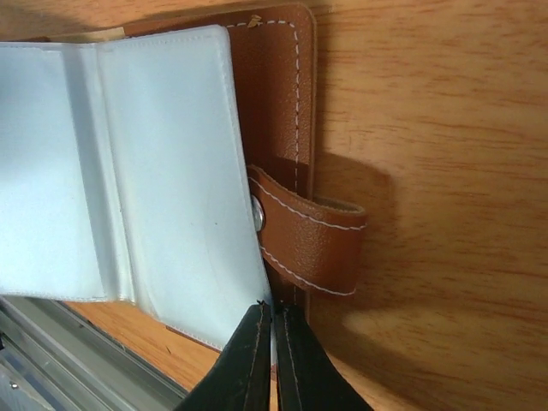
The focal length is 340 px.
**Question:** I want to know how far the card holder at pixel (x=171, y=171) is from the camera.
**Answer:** Approximately 96 millimeters.

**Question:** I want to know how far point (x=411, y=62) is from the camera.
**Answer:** Approximately 64 millimeters.

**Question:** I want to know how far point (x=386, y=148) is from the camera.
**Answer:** Approximately 71 millimeters.

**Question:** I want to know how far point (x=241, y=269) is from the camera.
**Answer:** Approximately 92 millimeters.

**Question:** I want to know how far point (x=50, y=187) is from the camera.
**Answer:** Approximately 126 millimeters.

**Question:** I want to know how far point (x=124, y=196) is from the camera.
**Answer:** Approximately 113 millimeters.

